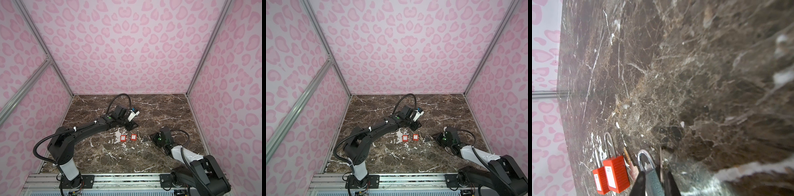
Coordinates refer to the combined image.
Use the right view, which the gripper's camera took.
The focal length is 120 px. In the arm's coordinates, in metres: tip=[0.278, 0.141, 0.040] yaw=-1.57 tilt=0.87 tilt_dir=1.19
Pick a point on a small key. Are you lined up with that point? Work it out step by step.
Small key: at (660, 159)
Where the gripper would land if lowered straight down: (677, 161)
Error right in the image: about -0.020 m
Error up in the image: about -0.007 m
Image right, in the arm's axes = (cos(yaw), sin(yaw)) = (cos(-1.57), sin(-1.57)) = (0.001, -1.000)
Image up, in the arm's axes = (-sin(yaw), cos(yaw)) = (1.000, 0.001)
Move = error right * image right + error up * image up = -0.020 * (0.001, -1.000) + (-0.007) * (1.000, 0.001) = (-0.007, 0.020) m
New position = tip + move = (0.278, 0.141) + (-0.007, 0.020) = (0.271, 0.161) m
Distance to move = sqrt((-0.007)^2 + 0.020^2) = 0.021 m
Lined up (within 0.02 m)? 0.021 >= 0.02, so no
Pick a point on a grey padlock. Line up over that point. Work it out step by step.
Grey padlock: at (654, 185)
Where the gripper would land if lowered straight down: (677, 161)
Error right in the image: about -0.017 m
Error up in the image: about -0.029 m
Image right, in the arm's axes = (cos(yaw), sin(yaw)) = (cos(-1.57), sin(-1.57)) = (0.001, -1.000)
Image up, in the arm's axes = (-sin(yaw), cos(yaw)) = (1.000, 0.001)
Move = error right * image right + error up * image up = -0.017 * (0.001, -1.000) + (-0.029) * (1.000, 0.001) = (-0.029, 0.017) m
New position = tip + move = (0.278, 0.141) + (-0.029, 0.017) = (0.249, 0.158) m
Distance to move = sqrt((-0.029)^2 + 0.017^2) = 0.034 m
Lined up to begin with (within 0.02 m)? 0.034 >= 0.02, so no
